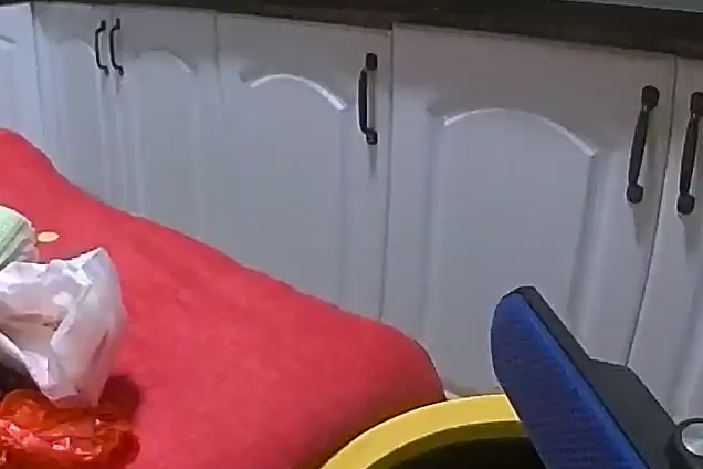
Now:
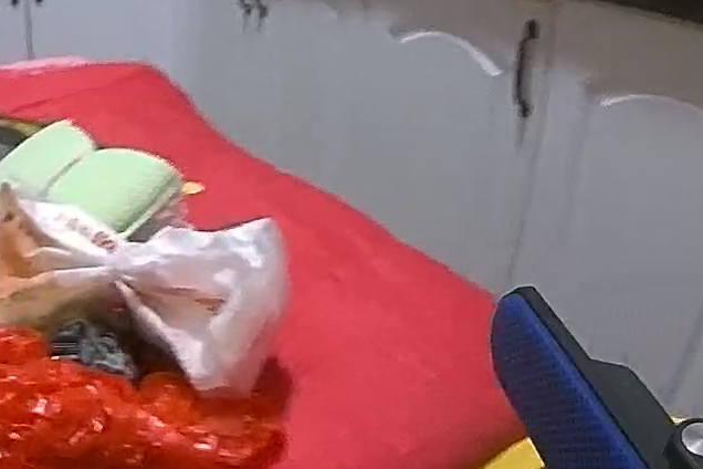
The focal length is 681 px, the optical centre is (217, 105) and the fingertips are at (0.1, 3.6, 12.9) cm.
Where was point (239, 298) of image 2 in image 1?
[73, 315]
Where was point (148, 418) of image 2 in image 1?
[8, 426]
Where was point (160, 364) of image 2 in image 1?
[18, 383]
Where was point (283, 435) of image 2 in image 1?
[134, 435]
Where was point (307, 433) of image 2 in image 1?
[160, 434]
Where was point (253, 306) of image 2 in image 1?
[88, 322]
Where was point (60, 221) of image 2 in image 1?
out of view
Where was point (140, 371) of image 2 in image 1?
[2, 391]
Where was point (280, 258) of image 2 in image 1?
[110, 279]
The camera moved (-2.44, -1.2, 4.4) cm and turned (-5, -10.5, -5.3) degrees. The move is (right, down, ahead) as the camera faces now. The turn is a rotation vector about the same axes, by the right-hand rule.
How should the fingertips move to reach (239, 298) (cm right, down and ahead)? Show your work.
Same point in image 1: (73, 315)
Lens distortion: too large to triangulate
Depth: about 26.2 cm
Right of the camera: about 0.8 cm
Down from the camera: about 7.6 cm
Offset = (right, down, depth) - fingertips = (0.8, 7.6, 26.2) - (0.1, 3.6, 12.9) = (0.7, 4.0, 13.3) cm
Is that point where the fingertips would close? no
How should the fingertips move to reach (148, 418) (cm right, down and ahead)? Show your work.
Same point in image 1: (8, 426)
Lens distortion: too large to triangulate
Depth: about 24.1 cm
Right of the camera: about -2.7 cm
Down from the camera: about 12.0 cm
Offset = (right, down, depth) - fingertips = (-2.7, 12.0, 24.1) - (0.1, 3.6, 12.9) = (-2.8, 8.4, 11.2) cm
Is that point where the fingertips would close? no
